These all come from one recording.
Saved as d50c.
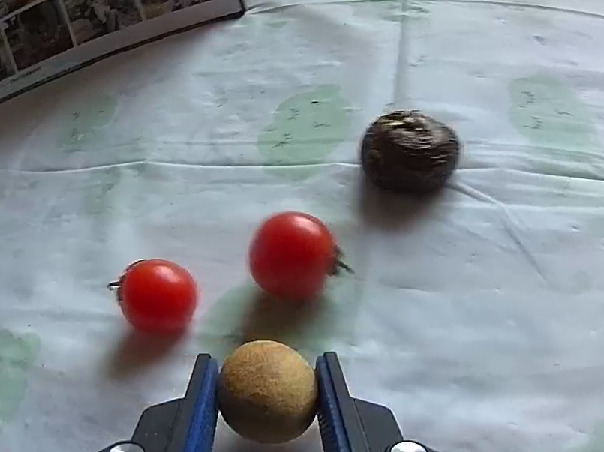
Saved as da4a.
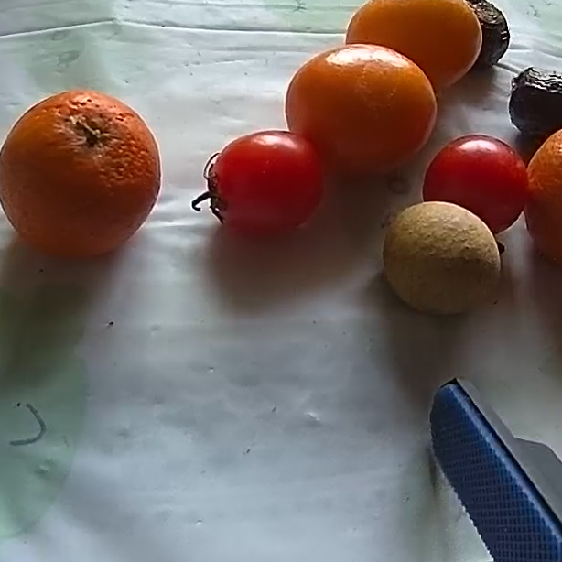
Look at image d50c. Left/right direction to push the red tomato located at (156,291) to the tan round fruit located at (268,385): right.
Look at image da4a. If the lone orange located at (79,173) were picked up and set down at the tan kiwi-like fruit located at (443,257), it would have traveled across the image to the right.
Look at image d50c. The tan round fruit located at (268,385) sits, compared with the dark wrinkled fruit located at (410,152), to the left in the photo.
